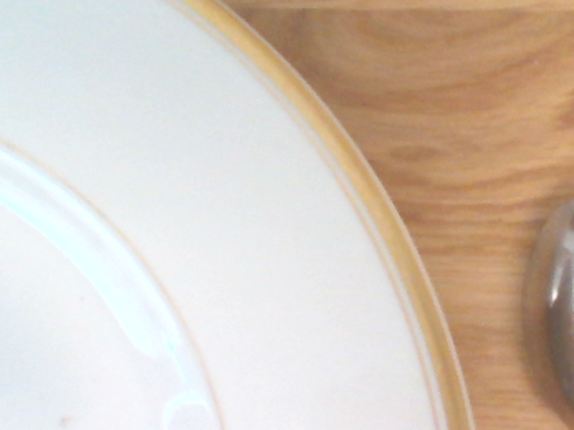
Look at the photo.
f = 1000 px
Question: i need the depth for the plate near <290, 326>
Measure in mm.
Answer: About 178 mm.

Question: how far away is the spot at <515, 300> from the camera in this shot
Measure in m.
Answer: 0.198 m.

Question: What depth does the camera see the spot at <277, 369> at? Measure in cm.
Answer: The camera is 17.8 cm from the spot at <277, 369>.

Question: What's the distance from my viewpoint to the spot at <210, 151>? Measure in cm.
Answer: Roughly 18.0 cm.

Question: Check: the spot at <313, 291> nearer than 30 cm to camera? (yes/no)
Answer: yes

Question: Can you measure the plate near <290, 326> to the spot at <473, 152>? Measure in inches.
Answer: That's roughly 2.1 in.

